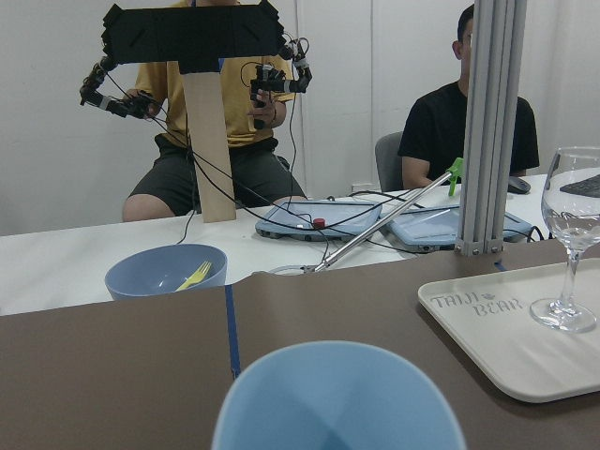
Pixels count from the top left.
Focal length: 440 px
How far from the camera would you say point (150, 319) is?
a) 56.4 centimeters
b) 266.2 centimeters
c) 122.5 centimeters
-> a
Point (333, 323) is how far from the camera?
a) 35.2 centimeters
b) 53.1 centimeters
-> b
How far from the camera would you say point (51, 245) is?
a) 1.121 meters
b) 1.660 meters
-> a
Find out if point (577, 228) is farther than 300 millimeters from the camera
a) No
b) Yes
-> b
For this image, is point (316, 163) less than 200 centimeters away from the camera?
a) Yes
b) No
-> b
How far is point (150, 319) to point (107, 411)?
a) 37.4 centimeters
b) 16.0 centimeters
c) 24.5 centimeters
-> b
